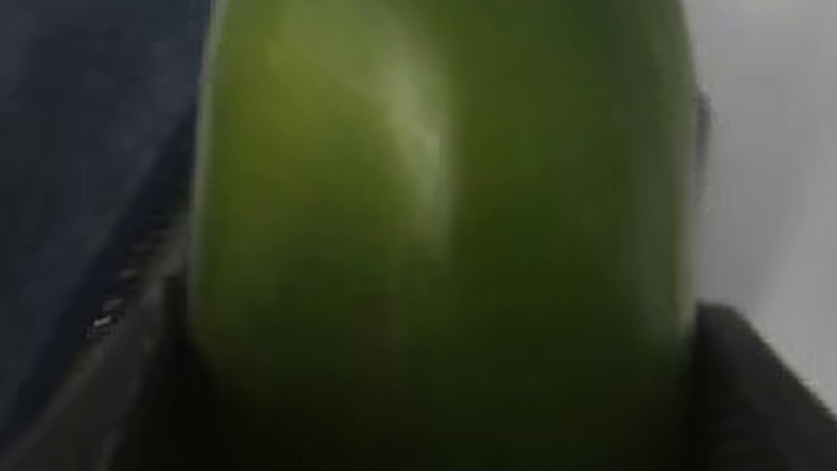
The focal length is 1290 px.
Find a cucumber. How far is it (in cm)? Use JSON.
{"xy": [443, 222], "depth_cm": 9.1}
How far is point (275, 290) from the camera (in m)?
0.097
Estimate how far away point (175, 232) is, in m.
0.234
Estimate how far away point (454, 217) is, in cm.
9.1
